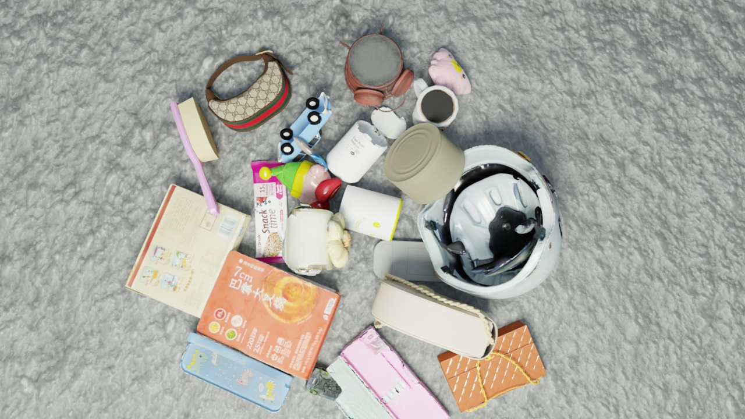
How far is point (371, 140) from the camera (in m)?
0.963
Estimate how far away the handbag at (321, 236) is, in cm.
94.0
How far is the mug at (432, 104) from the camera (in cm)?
99.4
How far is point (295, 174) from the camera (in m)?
0.925
